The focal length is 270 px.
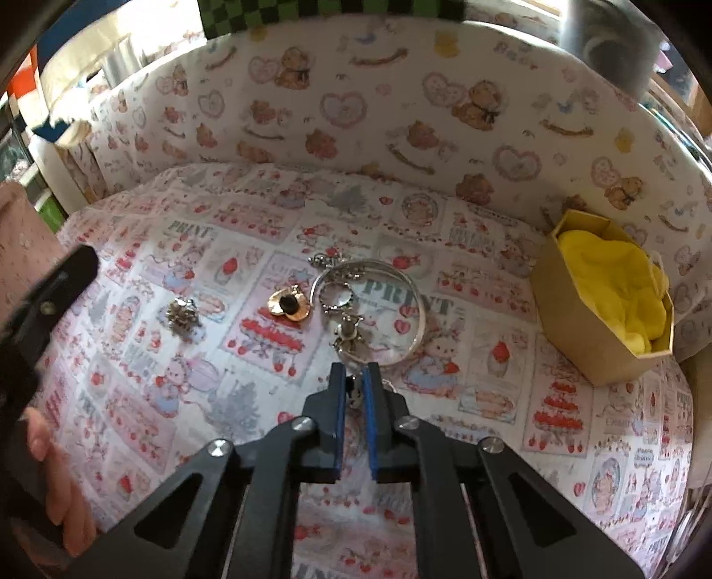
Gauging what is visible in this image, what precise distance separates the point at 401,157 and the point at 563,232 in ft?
0.442

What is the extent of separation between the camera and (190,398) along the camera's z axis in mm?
124

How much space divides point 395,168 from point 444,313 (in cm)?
12.6

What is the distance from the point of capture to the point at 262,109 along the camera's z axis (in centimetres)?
17.9

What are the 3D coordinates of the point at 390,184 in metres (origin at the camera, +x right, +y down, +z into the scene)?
(0.029, -0.095, 0.207)

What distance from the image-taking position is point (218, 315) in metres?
0.151

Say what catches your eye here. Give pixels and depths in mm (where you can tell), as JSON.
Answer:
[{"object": "gold flower brooch", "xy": [289, 304], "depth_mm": 151}, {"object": "silver figure charm", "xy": [349, 332], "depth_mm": 144}, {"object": "small dark-and-silver charm", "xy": [353, 392]}, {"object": "padded bear-print wall", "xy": [378, 112], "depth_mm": 160}, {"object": "gold box", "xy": [592, 330]}, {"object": "silver bangle", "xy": [401, 312]}]

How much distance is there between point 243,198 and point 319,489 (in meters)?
0.211

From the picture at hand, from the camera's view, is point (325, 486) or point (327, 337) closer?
point (325, 486)

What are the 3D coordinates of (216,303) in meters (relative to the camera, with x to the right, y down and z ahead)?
(-0.086, 0.002, 0.155)

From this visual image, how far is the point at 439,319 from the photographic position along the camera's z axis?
0.485 feet

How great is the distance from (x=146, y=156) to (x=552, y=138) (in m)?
0.442

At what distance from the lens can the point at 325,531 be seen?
0.093 meters

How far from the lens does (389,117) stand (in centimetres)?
16.2

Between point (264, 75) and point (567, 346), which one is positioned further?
point (264, 75)

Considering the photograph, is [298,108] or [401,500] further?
[298,108]

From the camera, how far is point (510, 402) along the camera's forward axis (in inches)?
4.78

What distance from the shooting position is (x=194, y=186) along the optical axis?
8.76 inches
